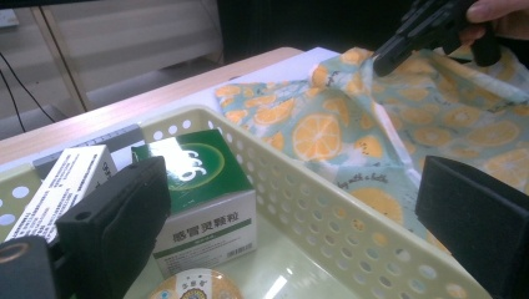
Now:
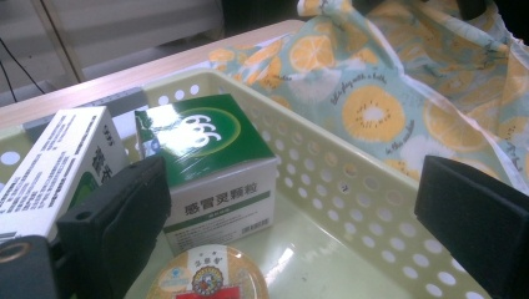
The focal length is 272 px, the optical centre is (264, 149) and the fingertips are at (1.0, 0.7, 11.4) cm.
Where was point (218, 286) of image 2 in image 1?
out of view
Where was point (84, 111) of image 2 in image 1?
[86, 150]
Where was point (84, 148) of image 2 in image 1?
[85, 185]
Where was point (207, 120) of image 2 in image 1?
[195, 155]
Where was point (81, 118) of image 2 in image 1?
[84, 157]
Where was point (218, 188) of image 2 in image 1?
[203, 218]
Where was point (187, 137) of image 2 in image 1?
[177, 172]
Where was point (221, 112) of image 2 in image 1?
[208, 147]
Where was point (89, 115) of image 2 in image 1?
[90, 154]
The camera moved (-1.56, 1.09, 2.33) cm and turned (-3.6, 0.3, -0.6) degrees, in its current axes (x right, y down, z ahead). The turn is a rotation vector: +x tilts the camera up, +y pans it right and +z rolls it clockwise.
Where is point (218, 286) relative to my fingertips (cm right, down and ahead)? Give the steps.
Match in image 1: out of view, so can't triangulate
Depth: about 15.9 cm
Right of the camera = (x - centre x) * depth / focal length = (218 - 264) * 15.9 / 272 = -2.7 cm
Down from the camera = (y - centre y) * depth / focal length = (286 - 149) * 15.9 / 272 = 8.0 cm
From the fingertips = (right, down, depth) - fingertips = (-2.7, 8.0, 15.9) - (1.0, 0.7, 11.4) = (-3.7, 7.3, 4.5) cm
Between the fingers? no
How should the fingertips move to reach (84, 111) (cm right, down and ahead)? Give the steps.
Match in image 1: (86, 150)
Lens distortion: small
With the camera's turn undone = (86, 150) rotated by (3.6, -0.3, 0.6) degrees = (84, 131)
Shift in y = 131 - 111 = 20 px
Pixels from centre = 131 - 149 = -18 px
Depth = (focal length * move down - pixels from centre * move ahead) / shift = (272 * 1.09 - (-18) * 2.33) / 20 = (296.48 - (-41.94)) / 20 = 338.42 / 20 = 16.9 cm
Right of the camera = (x - centre x) * depth / focal length = (84 - 264) * 16.9 / 272 = -11.2 cm
Down from the camera = (y - centre y) * depth / focal length = (111 - 149) * 16.9 / 272 = -2.4 cm
From the fingertips = (right, down, depth) - fingertips = (-11.2, -2.4, 16.9) - (1.0, 0.7, 11.4) = (-12.2, -3.1, 5.5) cm
Between the fingers? no
